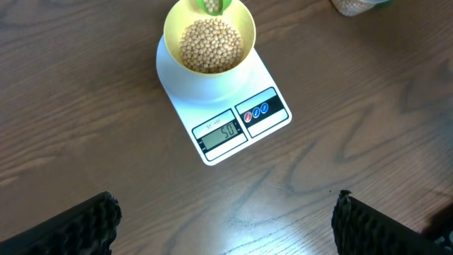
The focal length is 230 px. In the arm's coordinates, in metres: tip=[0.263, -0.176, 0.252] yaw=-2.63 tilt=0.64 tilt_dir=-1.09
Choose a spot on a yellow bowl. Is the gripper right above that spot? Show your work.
Yellow bowl: at (186, 13)
Spot straight below the gripper: (222, 181)
Error right in the image ≈ -0.055 m
Error up in the image ≈ 0.231 m
Image right, in the arm's axes = (cos(yaw), sin(yaw)) = (cos(-2.63), sin(-2.63)) = (-0.872, -0.490)
Image up, in the arm's axes = (-sin(yaw), cos(yaw)) = (0.490, -0.872)
Move = error right · image right + error up · image up = -0.055 · (-0.872, -0.490) + 0.231 · (0.490, -0.872) = (0.161, -0.174) m
Target = tip + move = (0.263, -0.176) + (0.161, -0.174) = (0.424, -0.350) m
Distance to move = √(0.161² + (-0.174)²) = 0.237 m
Lined up (within 0.02 m)? 0.237 ≥ 0.02, so no
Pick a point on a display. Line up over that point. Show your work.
Display: at (225, 133)
Spot straight below the gripper: (222, 181)
Error right in the image ≈ 0.003 m
Error up in the image ≈ 0.069 m
Image right, in the arm's axes = (cos(yaw), sin(yaw)) = (cos(-2.63), sin(-2.63)) = (-0.872, -0.490)
Image up, in the arm's axes = (-sin(yaw), cos(yaw)) = (0.490, -0.872)
Move = error right · image right + error up · image up = 0.003 · (-0.872, -0.490) + 0.069 · (0.490, -0.872) = (0.031, -0.062) m
Target = tip + move = (0.263, -0.176) + (0.031, -0.062) = (0.294, -0.238) m
Distance to move = √(0.031² + (-0.062)²) = 0.069 m
Lined up before moving (within 0.02 m)? 0.069 ≥ 0.02, so no
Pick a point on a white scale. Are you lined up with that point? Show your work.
White scale: at (230, 116)
Spot straight below the gripper: (222, 181)
Error right in the image ≈ 0.009 m
Error up in the image ≈ 0.094 m
Image right, in the arm's axes = (cos(yaw), sin(yaw)) = (cos(-2.63), sin(-2.63)) = (-0.872, -0.490)
Image up, in the arm's axes = (-sin(yaw), cos(yaw)) = (0.490, -0.872)
Move = error right · image right + error up · image up = 0.009 · (-0.872, -0.490) + 0.094 · (0.490, -0.872) = (0.038, -0.086) m
Target = tip + move = (0.263, -0.176) + (0.038, -0.086) = (0.301, -0.262) m
Distance to move = √(0.038² + (-0.086)²) = 0.094 m
Lined up (within 0.02 m)? 0.094 ≥ 0.02, so no
